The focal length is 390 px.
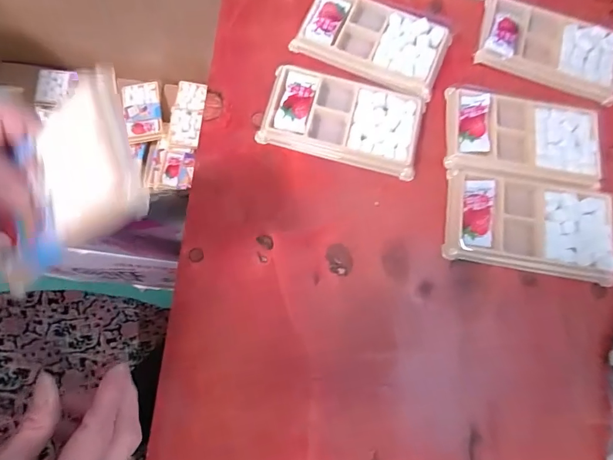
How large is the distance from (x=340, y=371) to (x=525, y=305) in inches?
6.26

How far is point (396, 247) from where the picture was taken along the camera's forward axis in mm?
326

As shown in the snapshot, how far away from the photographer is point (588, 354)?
1.025 feet

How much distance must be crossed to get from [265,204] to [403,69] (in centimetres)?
18.2

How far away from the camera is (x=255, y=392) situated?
27.5 cm

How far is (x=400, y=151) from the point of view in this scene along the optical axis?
0.344 m

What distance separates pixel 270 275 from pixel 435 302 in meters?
0.132

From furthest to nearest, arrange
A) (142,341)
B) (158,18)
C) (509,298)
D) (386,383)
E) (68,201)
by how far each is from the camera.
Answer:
(158,18), (142,341), (509,298), (386,383), (68,201)

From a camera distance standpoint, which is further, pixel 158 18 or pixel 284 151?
pixel 158 18

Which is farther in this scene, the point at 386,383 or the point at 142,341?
the point at 142,341

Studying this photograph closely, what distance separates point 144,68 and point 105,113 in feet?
2.322

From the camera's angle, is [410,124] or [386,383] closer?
[386,383]

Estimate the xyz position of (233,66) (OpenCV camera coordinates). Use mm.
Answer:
(-69, -151, 370)

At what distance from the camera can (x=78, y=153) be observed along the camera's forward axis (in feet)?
0.676

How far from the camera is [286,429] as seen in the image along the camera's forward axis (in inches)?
10.65

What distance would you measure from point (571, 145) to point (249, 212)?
11.32 inches

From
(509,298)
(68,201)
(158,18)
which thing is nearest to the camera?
(68,201)

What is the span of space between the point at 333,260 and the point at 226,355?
11.1 centimetres

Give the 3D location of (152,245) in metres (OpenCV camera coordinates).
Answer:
(-0.217, 0.023, 0.537)

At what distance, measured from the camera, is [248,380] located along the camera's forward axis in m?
0.277

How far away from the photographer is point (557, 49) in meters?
0.401

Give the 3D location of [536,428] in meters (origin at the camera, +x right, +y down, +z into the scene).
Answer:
(0.166, 0.145, 0.288)

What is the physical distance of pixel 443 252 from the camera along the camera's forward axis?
0.328 m
